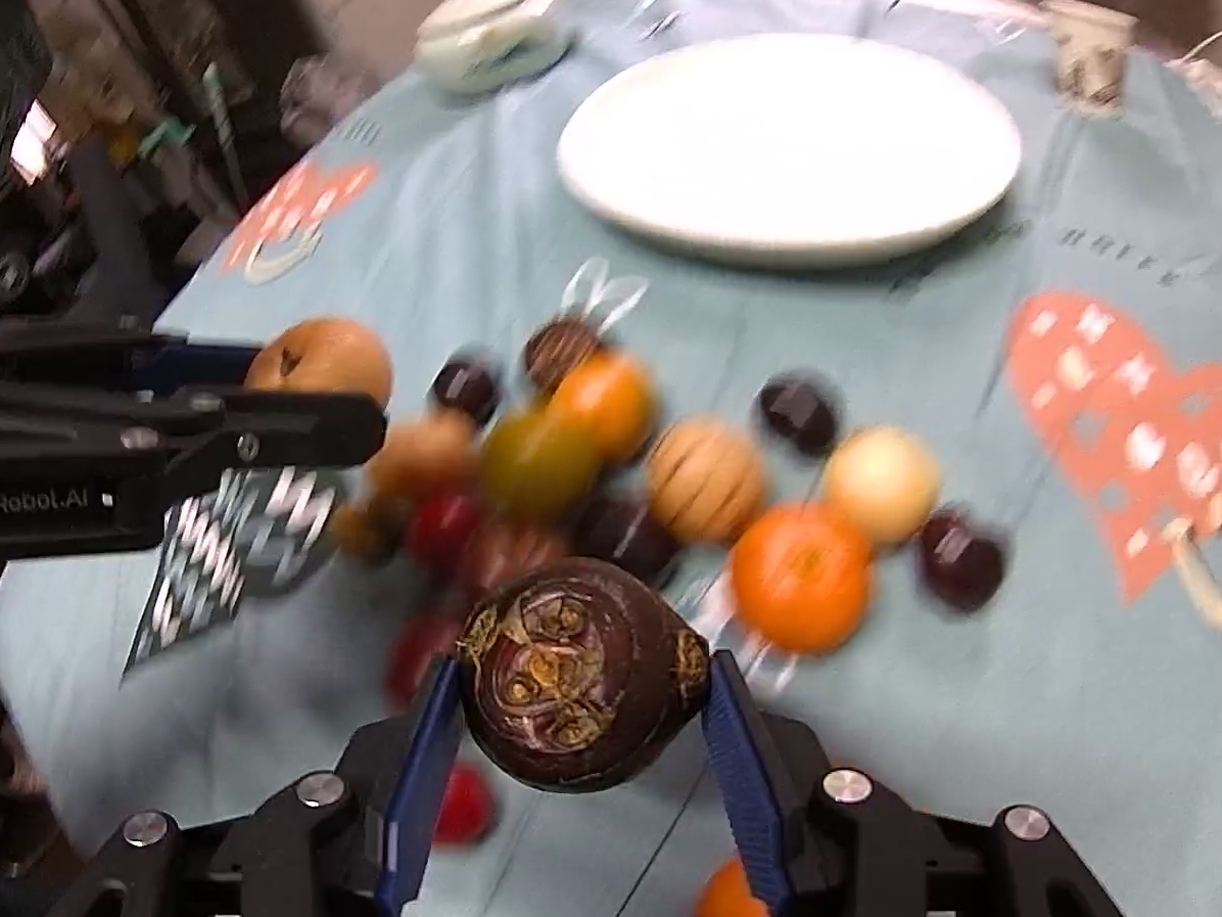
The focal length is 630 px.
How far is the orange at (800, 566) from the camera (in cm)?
18.5
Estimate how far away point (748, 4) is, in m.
0.441
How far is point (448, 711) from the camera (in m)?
0.103
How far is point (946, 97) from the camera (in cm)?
27.4
